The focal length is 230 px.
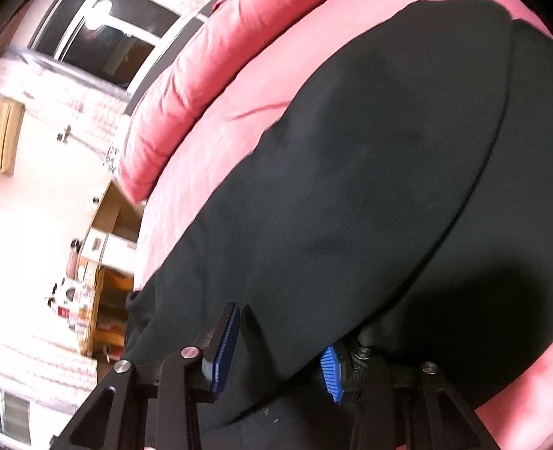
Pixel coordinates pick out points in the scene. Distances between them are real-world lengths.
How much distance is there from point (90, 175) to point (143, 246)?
6.177ft

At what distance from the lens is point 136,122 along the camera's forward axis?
563 mm

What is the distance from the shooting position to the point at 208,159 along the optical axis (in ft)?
1.115

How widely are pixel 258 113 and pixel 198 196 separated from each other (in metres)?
0.139

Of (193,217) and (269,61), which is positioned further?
(269,61)

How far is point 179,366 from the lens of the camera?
0.215ft

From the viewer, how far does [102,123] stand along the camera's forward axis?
1351 millimetres

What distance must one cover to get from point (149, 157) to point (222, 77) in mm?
319

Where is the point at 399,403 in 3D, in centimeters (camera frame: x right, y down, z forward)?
(4.2, 5.8, 5.2)

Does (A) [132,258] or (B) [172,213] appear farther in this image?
(A) [132,258]

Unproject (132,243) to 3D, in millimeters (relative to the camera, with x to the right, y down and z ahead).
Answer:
(-1097, 117, 1509)

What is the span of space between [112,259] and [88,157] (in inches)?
42.74

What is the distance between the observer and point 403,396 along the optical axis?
54 millimetres

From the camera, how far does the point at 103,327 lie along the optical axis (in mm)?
996

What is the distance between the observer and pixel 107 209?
169.3cm

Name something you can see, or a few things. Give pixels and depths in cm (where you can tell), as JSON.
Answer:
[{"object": "pants", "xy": [351, 181]}, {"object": "wooden shelf", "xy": [104, 286], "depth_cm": 118.5}]

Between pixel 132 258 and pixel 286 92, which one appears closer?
pixel 286 92

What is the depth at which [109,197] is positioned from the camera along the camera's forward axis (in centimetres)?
175.5
